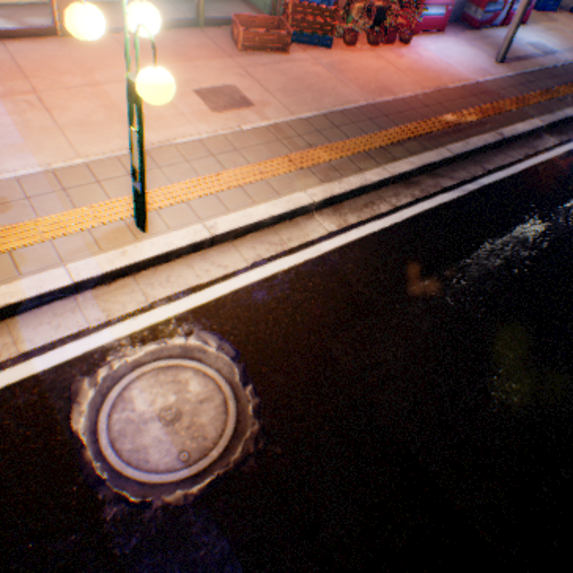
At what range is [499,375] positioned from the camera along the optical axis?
5089 mm

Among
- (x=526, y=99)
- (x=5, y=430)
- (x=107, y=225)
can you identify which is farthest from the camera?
(x=526, y=99)

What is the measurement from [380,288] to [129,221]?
9.10ft

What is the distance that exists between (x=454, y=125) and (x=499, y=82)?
2.68m

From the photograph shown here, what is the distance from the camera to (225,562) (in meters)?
3.81

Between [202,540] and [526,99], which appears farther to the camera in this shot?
[526,99]

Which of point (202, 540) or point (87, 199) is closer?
point (202, 540)

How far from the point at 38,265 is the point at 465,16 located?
11.4m

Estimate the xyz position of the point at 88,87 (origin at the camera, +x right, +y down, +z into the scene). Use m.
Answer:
(-2.63, -2.73, 7.01)

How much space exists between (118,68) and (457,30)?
8.13 m

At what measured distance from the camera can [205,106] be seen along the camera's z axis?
716 cm

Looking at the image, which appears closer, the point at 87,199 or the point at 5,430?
the point at 5,430

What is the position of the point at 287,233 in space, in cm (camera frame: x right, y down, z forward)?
(4, -64, 599)

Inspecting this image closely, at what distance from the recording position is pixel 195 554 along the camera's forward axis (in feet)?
12.5

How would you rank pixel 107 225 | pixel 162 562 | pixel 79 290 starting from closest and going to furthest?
pixel 162 562 < pixel 79 290 < pixel 107 225

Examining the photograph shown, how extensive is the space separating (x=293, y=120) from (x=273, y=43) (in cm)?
217

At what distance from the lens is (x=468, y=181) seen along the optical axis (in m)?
7.33

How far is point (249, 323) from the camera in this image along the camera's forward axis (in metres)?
5.11

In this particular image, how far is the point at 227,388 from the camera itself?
15.2 feet

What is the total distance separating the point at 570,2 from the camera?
1396cm

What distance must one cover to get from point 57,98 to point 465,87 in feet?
22.9

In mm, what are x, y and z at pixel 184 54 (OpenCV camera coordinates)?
(-1604, -3777, 8078)

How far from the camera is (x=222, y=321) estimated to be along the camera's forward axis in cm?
508
